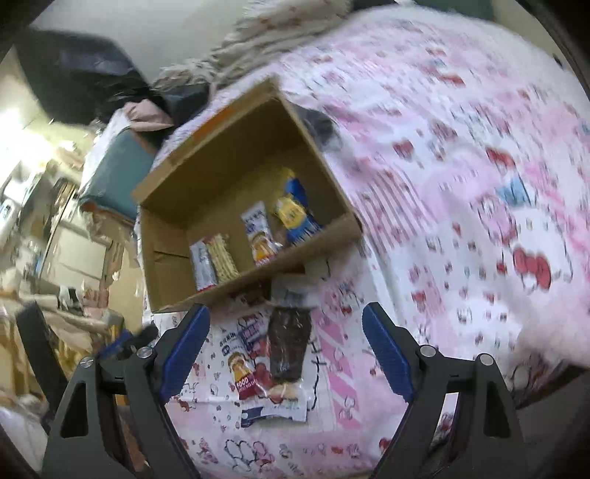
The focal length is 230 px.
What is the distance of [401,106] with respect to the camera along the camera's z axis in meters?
0.281

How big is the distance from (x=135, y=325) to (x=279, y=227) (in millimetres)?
1601

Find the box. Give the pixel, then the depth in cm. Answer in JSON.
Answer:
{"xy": [258, 269], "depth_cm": 21.6}

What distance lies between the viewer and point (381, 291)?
223 millimetres

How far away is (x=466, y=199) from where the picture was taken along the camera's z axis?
0.191 m

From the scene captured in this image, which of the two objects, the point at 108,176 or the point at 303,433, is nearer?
the point at 303,433

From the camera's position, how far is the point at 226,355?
0.902ft

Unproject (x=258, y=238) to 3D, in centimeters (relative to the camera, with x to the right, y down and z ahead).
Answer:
(-3.7, -0.9, 31.0)

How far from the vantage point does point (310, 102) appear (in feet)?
1.305

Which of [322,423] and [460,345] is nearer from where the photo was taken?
[460,345]

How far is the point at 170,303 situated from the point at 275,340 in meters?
0.169

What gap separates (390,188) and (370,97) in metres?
0.210

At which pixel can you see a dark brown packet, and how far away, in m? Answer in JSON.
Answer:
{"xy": [290, 343], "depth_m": 0.240}

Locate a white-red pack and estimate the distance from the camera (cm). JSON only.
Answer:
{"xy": [243, 365], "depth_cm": 25.4}

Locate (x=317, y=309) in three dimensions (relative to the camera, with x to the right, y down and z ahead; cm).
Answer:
(3.7, 7.5, 25.7)

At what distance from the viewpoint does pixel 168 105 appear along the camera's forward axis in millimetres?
744

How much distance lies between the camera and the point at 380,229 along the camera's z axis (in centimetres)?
24.7

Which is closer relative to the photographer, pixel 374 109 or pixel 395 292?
pixel 395 292

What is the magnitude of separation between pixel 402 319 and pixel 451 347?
0.062 metres

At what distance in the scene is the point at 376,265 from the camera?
0.239m
